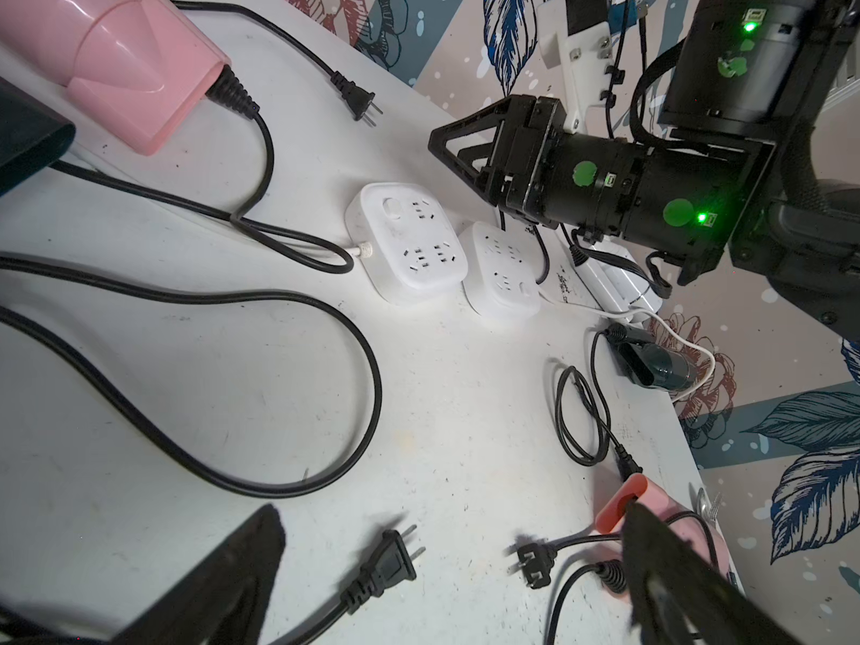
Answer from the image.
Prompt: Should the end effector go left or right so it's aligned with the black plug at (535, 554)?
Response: right

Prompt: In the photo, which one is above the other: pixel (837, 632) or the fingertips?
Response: the fingertips

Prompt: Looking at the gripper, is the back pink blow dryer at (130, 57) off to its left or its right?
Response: left

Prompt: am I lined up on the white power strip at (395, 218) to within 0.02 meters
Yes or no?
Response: no

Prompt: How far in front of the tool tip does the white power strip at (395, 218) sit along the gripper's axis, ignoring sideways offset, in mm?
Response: 239 millimeters

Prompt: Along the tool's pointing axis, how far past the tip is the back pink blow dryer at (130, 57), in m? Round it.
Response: 0.16 meters

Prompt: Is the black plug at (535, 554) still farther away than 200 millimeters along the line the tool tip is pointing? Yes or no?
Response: no

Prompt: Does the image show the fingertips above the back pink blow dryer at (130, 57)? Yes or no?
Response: no

